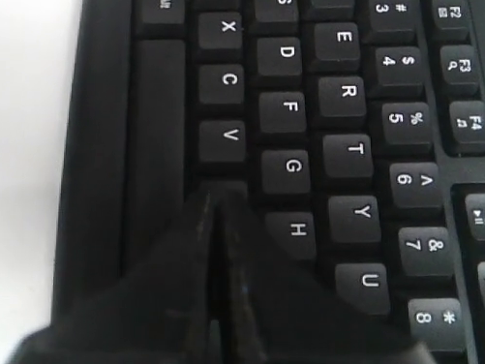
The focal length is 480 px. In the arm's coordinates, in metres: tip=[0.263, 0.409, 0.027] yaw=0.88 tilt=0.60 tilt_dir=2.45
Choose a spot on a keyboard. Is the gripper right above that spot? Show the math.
Keyboard: at (304, 59)
Going straight down, the gripper lands at: (214, 250)
Gap right in the picture: about 0.029 m
Gap up in the picture: about 0.062 m
Picture right, in the arm's axes = (cos(yaw), sin(yaw)) = (cos(0.88), sin(0.88)) = (0.637, 0.771)
Picture up, in the arm's axes = (-sin(yaw), cos(yaw)) = (-0.771, 0.637)
Move = gap right * picture right + gap up * picture up = 0.029 * (0.637, 0.771) + 0.062 * (-0.771, 0.637) = (-0.029, 0.062) m
New position = tip + move = (0.263, 0.409) + (-0.029, 0.062) = (0.234, 0.471) m
Length of the move = sqrt((-0.029)^2 + 0.062^2) = 0.068 m
Lined up (within 0.02 m)? 0.068 >= 0.02, so no
